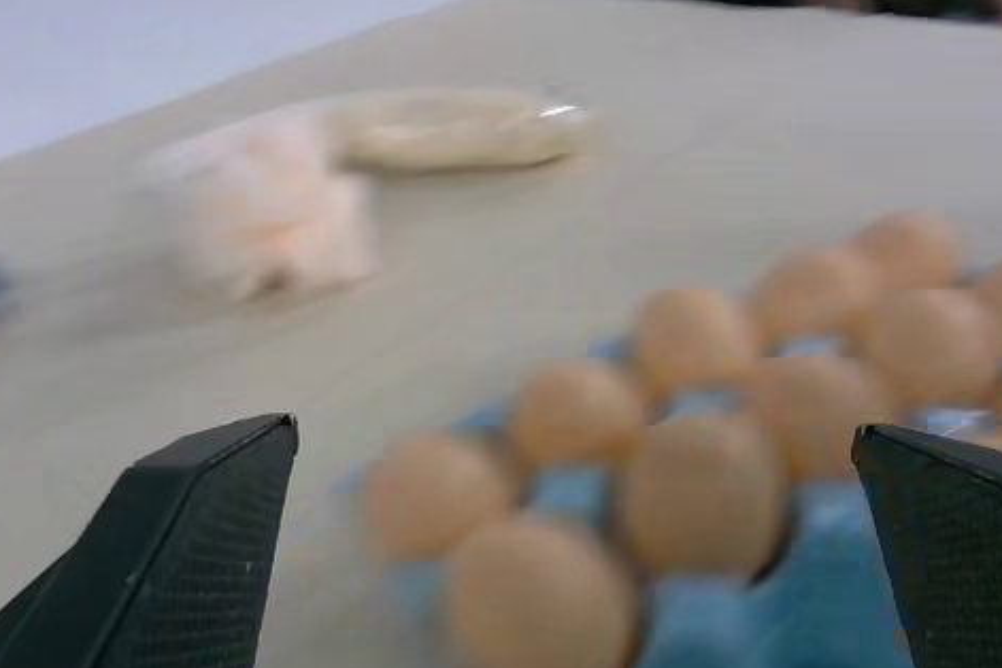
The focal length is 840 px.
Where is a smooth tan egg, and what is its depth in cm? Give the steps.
Pixel: (437, 486)
Opposite edges: (370, 527), (499, 451)
Span in the image = √((499 - 370)² + (527 - 451)²) = 150 px
Real span ≈ 3.7 cm
Distance from the camera = focal length × real span / span in the image = 840 × 3.7 / 150 = 20.7 cm
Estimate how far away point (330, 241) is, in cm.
36.9
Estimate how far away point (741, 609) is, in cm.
17.0
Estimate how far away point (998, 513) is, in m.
0.074
